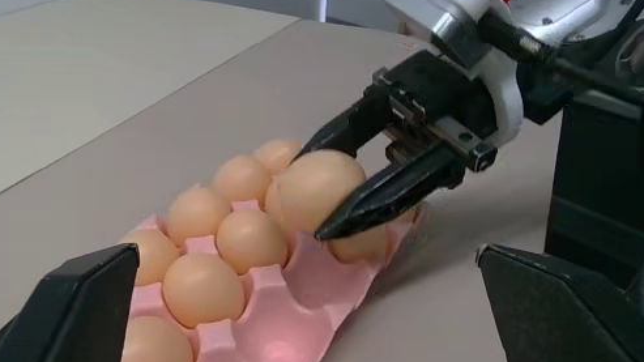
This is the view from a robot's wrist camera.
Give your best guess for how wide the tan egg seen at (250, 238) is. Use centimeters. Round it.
Something like 4 cm.
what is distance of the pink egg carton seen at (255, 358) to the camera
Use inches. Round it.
It's about 10 in away.
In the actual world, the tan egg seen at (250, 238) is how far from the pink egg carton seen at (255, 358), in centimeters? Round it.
Somewhere around 6 cm.
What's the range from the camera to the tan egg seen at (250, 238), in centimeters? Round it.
It's roughly 28 cm from the lens.
